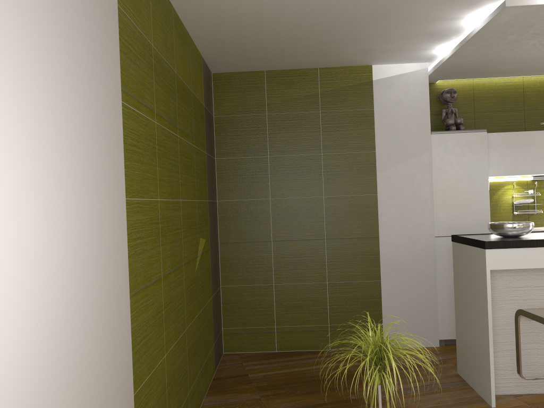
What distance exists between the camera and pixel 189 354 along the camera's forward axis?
3.11 m

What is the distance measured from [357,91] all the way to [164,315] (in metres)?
3.00

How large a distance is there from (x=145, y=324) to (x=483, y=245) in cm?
230

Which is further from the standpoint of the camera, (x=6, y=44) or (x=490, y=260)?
(x=490, y=260)

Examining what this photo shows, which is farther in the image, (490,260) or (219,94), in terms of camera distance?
(219,94)

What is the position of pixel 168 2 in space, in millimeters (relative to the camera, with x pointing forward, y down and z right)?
(2915, -1244, -643)

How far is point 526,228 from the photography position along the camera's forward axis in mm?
3387

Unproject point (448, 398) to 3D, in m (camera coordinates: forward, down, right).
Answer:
(3.39, 1.40, 1.27)

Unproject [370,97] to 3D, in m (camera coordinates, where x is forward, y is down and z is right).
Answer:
(4.57, -1.03, 0.96)

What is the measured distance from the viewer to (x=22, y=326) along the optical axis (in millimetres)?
1199

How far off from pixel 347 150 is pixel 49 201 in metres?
3.54

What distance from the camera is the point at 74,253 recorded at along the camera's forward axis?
151 cm

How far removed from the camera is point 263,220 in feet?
15.1

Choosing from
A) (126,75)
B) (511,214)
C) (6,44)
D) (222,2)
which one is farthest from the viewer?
(511,214)

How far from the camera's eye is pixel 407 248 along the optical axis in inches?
180

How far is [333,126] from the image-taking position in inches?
180

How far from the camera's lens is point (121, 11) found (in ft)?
6.74

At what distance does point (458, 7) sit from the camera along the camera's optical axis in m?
3.25

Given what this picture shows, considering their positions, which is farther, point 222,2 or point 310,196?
point 310,196

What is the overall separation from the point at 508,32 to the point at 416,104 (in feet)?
3.72

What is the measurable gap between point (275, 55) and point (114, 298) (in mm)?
2927

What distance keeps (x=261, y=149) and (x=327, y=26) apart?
1.44 m

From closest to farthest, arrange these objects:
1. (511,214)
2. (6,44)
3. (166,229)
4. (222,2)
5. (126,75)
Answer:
1. (6,44)
2. (126,75)
3. (166,229)
4. (222,2)
5. (511,214)
